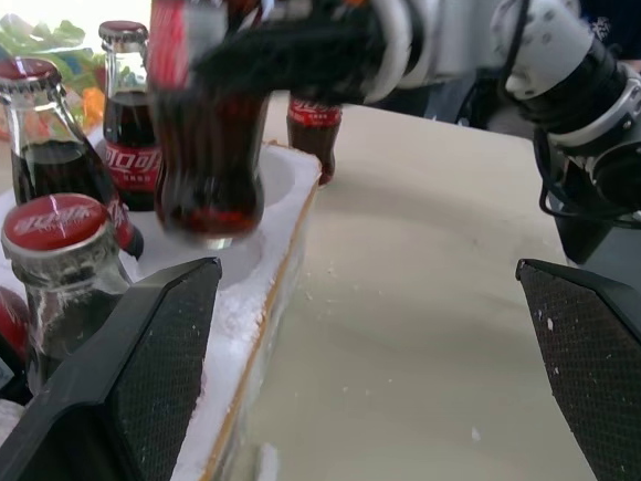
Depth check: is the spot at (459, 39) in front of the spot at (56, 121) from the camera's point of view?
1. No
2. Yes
1
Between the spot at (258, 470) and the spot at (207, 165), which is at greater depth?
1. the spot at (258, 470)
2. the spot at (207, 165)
1
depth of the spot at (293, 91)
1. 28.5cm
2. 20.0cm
2
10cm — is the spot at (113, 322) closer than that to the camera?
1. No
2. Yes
2
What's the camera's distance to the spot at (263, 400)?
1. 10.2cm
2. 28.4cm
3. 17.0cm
2
